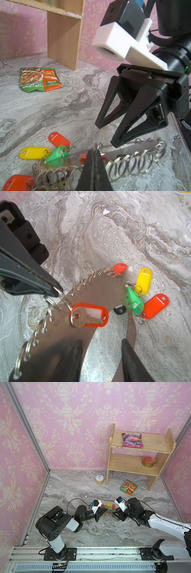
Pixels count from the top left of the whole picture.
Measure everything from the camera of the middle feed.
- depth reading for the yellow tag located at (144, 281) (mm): 180
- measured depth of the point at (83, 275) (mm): 232
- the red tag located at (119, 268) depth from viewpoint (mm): 198
